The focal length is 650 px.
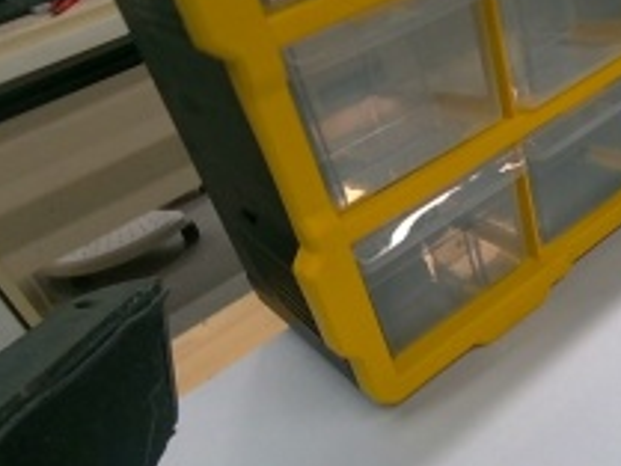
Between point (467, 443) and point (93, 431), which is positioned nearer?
point (93, 431)

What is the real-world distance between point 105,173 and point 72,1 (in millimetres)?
346

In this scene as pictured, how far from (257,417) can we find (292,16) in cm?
23.6

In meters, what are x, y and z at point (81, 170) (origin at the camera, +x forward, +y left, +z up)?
(1.377, 0.445, 0.122)

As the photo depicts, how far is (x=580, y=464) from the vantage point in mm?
285

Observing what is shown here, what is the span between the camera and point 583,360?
1.104 feet

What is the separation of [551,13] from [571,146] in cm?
8.6

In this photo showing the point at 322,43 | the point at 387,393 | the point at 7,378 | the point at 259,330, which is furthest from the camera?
the point at 259,330

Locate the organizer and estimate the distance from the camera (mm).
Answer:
[482,129], 335 mm

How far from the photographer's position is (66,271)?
1804 mm

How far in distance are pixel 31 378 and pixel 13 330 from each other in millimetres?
1436

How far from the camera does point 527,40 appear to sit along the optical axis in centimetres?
32.8

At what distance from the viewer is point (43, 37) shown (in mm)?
1232

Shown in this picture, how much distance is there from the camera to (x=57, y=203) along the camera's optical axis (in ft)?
4.521

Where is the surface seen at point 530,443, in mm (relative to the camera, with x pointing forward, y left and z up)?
(305, -110, -106)

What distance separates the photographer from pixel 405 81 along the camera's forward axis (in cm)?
30.4

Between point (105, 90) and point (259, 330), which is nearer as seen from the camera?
point (259, 330)

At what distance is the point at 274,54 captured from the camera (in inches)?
10.16
